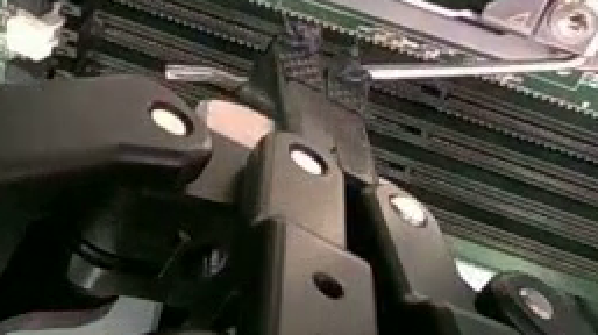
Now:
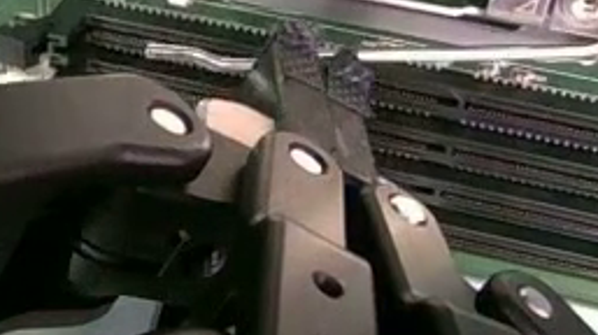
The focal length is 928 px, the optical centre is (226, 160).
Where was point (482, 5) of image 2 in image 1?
[478, 11]
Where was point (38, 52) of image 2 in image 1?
[53, 0]
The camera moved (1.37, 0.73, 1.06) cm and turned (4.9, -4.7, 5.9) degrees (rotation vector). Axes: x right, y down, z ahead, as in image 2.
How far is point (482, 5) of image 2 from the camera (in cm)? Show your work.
Same point in image 1: (478, 11)
Lens distortion: small
With the camera's turn undone = (478, 11) rotated by (-4.9, 4.7, -5.9) degrees = (545, 59)
Parallax in x = 545 − 482 = 63 px
Pixels from centre = 545 − 226 = 319 px
Depth = (focal length × move right − pixels from centre × move ahead) ÷ parallax = (928 × 1.37 − 319 × 1.06) ÷ 63 = (1271.36 − 338.14) ÷ 63 = 933.22 ÷ 63 = 14.8 cm
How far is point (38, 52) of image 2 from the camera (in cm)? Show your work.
Same point in image 1: (53, 0)
Lens distortion: small
With the camera's turn undone = (53, 0) rotated by (-4.9, 4.7, -5.9) degrees = (121, 96)
Parallax in x = 121 − 38 = 83 px
Pixels from centre = 121 − 226 = -105 px
Depth = (focal length × move right − pixels from centre × move ahead) ÷ parallax = (928 × 1.37 − (-105) × 1.06) ÷ 83 = (1271.36 − (-111.3)) ÷ 83 = 1382.66 ÷ 83 = 16.7 cm
